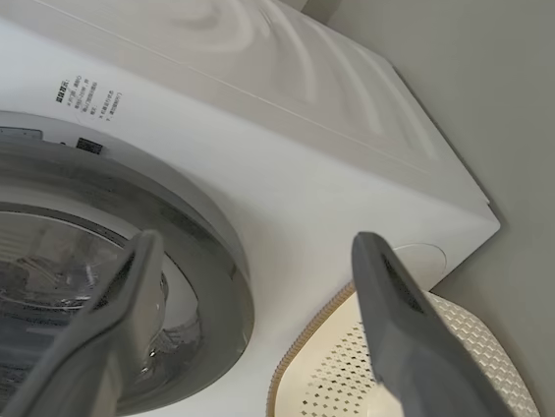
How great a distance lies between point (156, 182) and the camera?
0.420 m

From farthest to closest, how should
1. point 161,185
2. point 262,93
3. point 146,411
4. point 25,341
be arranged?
1. point 146,411
2. point 25,341
3. point 262,93
4. point 161,185

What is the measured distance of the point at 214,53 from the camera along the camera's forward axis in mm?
498

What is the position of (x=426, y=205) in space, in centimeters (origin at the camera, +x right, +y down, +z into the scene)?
(16.1, -0.4, 53.6)

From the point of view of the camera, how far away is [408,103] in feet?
2.530

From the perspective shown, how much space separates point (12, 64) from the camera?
0.359 meters

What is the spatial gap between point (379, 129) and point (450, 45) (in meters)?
0.306

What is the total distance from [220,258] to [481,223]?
1.026 ft

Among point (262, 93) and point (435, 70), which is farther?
point (435, 70)

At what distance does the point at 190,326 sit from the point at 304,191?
20.9 cm

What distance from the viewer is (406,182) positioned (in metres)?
0.520

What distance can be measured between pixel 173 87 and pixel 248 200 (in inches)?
5.52

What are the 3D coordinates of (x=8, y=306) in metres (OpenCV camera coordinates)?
(-0.380, 0.138, 0.650)

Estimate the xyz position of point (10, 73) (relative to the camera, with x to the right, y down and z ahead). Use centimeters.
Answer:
(-21.1, -10.7, 36.3)

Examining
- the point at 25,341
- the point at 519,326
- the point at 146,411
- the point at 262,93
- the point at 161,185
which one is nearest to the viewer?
the point at 161,185

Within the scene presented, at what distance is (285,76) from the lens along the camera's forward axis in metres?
0.563

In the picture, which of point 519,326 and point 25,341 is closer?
point 519,326

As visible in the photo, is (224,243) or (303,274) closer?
(224,243)

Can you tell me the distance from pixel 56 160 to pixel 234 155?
6.20 inches

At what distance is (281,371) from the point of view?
26.30 inches

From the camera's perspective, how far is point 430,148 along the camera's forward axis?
2.156 feet

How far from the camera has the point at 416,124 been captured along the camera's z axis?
710 millimetres

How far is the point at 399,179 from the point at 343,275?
143 mm
